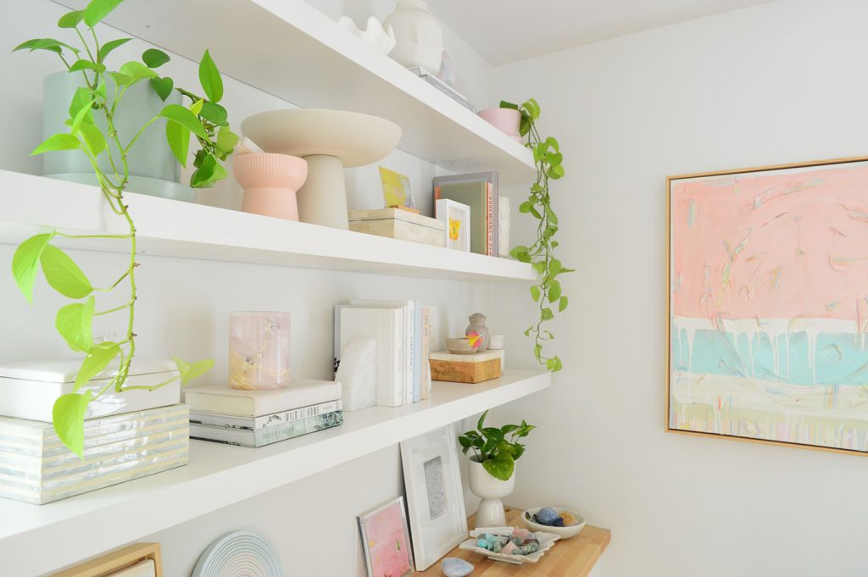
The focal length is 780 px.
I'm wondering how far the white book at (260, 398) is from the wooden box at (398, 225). around 0.42 metres
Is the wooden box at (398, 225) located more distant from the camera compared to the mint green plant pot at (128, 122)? yep
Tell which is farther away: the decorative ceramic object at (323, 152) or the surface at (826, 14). the surface at (826, 14)
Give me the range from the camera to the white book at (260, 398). around 1.09 metres
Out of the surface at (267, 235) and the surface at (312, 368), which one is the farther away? the surface at (312, 368)
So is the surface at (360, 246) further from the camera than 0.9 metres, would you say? yep
